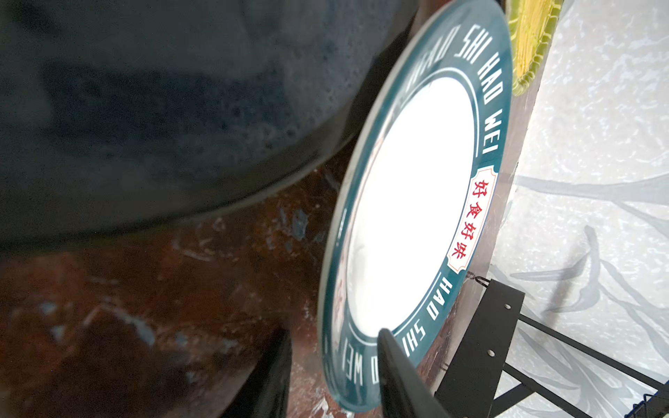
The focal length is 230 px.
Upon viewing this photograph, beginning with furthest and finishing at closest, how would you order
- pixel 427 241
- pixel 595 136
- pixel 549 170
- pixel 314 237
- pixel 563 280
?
pixel 563 280, pixel 549 170, pixel 595 136, pixel 427 241, pixel 314 237

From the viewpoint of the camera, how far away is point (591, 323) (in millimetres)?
467

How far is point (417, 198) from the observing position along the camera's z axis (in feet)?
0.448

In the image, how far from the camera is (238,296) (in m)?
0.074

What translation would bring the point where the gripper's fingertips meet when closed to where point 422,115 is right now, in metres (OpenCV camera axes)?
(0.041, -0.091, 0.013)

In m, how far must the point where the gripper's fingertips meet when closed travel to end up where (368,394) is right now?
0.048

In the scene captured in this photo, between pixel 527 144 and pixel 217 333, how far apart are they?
57.2 centimetres

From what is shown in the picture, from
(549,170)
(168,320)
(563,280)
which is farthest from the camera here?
(563,280)

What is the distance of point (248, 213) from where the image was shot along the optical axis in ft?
0.225

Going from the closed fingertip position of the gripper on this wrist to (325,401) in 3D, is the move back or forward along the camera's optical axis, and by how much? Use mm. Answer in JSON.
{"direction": "forward", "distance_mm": 41}

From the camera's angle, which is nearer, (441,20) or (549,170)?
(441,20)

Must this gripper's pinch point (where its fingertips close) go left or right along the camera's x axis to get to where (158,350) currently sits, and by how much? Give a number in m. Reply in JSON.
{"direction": "left", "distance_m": 0.046}

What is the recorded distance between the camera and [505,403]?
263 millimetres

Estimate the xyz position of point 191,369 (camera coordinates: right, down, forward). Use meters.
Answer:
(-0.042, 0.045, 0.069)

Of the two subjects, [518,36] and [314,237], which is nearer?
[314,237]

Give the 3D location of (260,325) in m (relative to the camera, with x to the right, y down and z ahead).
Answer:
(-0.026, 0.039, 0.084)

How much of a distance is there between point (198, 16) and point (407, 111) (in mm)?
78

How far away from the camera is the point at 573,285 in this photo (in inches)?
18.37

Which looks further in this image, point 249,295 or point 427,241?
point 427,241

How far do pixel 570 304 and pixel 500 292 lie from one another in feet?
0.767

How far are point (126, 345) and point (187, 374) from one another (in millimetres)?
21

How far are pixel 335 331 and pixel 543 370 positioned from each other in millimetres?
770

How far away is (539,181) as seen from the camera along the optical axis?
0.452m

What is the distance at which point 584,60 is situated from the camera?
367mm

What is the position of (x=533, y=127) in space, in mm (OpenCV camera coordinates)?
(372, -139, 432)

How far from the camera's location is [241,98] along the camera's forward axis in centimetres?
4.9

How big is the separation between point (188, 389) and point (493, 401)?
1.108 feet
